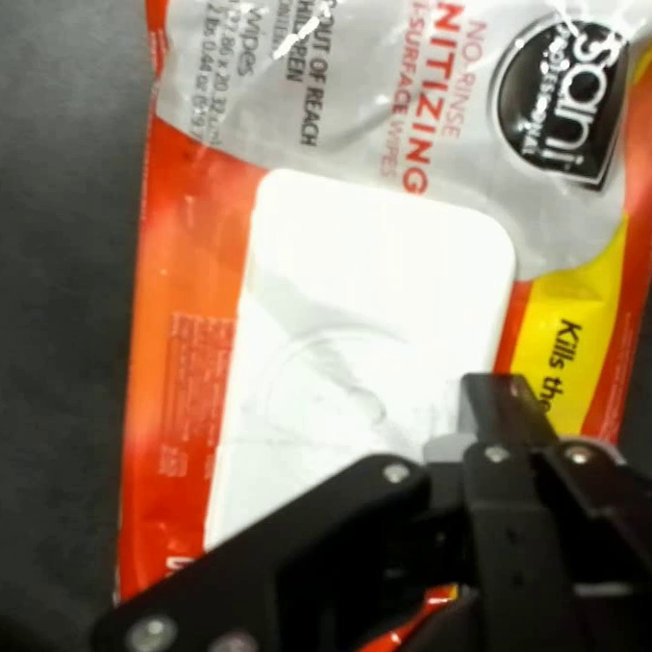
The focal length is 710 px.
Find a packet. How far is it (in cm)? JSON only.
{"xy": [492, 107], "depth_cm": 16.2}
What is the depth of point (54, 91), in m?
0.214
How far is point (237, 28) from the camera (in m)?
0.159
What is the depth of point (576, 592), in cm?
9.1
